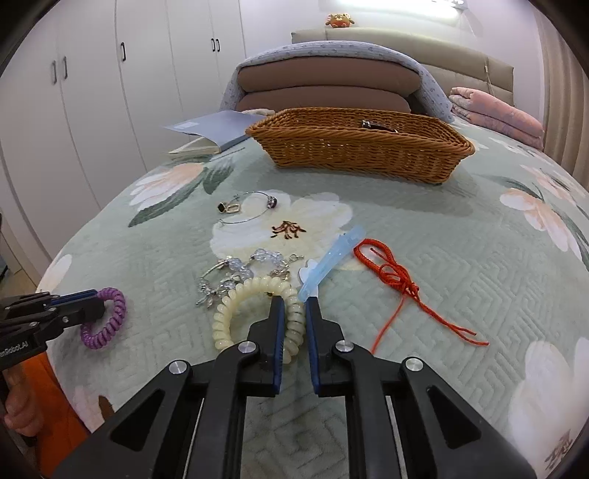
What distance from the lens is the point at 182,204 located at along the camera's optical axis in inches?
9.89

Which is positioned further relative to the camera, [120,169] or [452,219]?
[120,169]

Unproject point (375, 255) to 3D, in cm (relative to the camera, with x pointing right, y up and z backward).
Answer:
(6.0, -0.7, -15.9)

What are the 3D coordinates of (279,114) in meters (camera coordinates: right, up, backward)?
(-0.023, 0.218, -0.333)

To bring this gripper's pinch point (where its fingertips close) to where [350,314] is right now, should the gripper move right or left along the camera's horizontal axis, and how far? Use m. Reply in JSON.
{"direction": "right", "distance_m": 0.032}

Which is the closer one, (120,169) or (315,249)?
(315,249)

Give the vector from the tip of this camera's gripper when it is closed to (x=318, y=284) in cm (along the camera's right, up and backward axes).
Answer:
(1.5, 1.2, -1.3)

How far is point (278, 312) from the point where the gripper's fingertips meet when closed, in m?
0.030

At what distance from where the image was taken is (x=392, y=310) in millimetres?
122

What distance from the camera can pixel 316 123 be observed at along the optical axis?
1.220ft

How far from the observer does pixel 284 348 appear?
10.8cm

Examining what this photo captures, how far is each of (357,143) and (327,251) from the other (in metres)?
0.136

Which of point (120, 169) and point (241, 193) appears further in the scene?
point (120, 169)

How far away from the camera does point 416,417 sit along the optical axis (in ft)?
0.146

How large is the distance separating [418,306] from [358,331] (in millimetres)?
42

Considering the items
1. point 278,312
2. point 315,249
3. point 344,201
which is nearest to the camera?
point 278,312

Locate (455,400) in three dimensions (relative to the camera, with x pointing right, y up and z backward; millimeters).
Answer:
(50, -47, -43)

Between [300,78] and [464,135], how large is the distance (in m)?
0.571

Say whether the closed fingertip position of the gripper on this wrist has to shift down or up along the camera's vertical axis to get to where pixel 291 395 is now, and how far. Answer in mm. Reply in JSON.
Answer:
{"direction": "down", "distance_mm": 36}

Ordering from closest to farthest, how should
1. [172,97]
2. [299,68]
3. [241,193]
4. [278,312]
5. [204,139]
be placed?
[278,312]
[241,193]
[204,139]
[299,68]
[172,97]

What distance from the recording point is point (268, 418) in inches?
3.29

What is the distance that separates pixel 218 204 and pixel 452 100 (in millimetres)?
1687

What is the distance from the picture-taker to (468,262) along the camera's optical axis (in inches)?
5.46

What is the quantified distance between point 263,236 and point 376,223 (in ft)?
0.319

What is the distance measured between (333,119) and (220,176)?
0.224 metres

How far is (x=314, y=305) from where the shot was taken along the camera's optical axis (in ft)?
0.359

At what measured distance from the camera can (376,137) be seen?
7.93 inches
